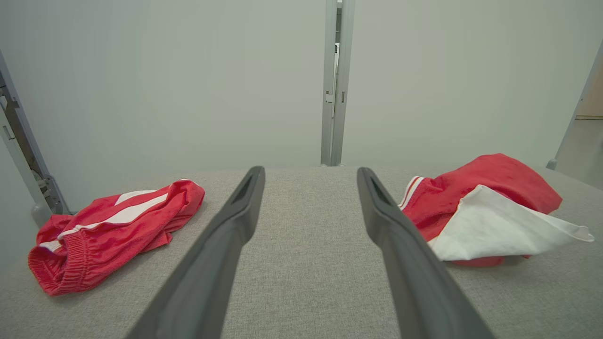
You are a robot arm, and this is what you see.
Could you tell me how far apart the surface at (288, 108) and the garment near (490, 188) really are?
A string stretched from the surface at (288, 108) to the garment near (490, 188) would measure 606 mm.
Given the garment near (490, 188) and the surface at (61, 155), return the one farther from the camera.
Of the garment near (490, 188) and the surface at (61, 155), the more remote from the camera is the surface at (61, 155).
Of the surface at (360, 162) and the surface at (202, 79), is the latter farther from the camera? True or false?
false
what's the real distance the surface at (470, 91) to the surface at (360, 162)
The real-world distance between the surface at (470, 91) and the surface at (360, 162) is approximately 459 mm.
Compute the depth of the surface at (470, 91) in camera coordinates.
From the viewpoint of this photo, the surface at (470, 91) is 800 mm away.
